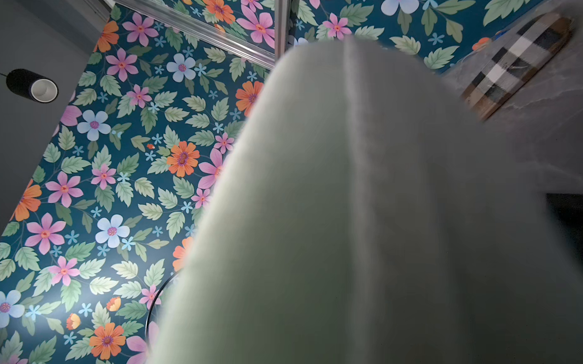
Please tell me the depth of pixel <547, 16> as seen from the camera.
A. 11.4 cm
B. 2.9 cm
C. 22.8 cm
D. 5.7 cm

C

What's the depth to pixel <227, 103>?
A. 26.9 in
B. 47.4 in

A

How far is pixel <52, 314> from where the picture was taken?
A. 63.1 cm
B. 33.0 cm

A

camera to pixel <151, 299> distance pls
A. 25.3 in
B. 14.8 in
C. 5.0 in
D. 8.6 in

A

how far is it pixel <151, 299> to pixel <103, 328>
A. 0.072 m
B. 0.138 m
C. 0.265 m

B

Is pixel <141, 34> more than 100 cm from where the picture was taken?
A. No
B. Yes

A

